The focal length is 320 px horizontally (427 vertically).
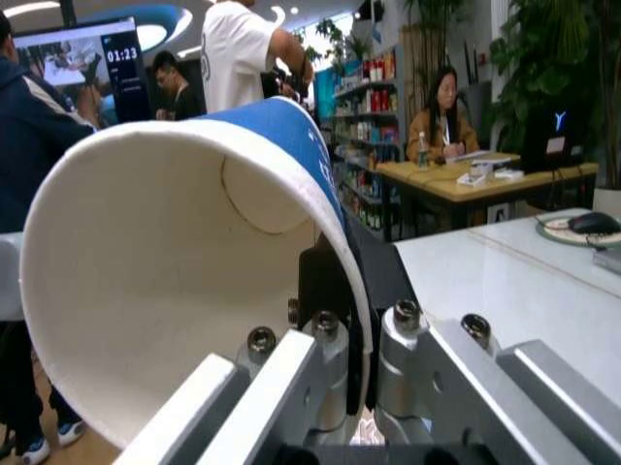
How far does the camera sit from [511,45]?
244.9cm

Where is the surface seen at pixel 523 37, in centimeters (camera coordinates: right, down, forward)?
(161.5, -111.0, 235.2)

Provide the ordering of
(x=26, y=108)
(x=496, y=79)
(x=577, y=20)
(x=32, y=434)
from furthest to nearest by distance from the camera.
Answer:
(x=496, y=79)
(x=577, y=20)
(x=32, y=434)
(x=26, y=108)

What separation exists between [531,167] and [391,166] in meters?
0.888

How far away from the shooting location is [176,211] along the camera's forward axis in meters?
0.155

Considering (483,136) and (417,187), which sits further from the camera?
(483,136)

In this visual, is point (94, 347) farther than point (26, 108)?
No

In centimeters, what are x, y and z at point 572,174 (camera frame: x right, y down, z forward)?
(128.5, -21.3, 151.8)

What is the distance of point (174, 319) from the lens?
0.524ft

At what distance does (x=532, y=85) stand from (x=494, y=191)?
4.386 ft

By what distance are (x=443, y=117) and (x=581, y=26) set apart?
95.4 cm

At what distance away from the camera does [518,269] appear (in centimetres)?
71.8

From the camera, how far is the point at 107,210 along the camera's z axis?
125 millimetres

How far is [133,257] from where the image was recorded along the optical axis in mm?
143

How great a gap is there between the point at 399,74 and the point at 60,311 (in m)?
3.118

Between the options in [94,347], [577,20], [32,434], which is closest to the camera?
[94,347]

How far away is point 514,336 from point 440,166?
62.59 inches

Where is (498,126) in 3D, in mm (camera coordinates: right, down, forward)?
(1651, -701, 2730)

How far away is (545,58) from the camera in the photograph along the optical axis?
2.258 metres

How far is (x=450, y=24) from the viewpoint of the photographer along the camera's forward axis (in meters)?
3.304

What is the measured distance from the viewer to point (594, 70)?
2103mm

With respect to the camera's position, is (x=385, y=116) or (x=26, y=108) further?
(x=385, y=116)
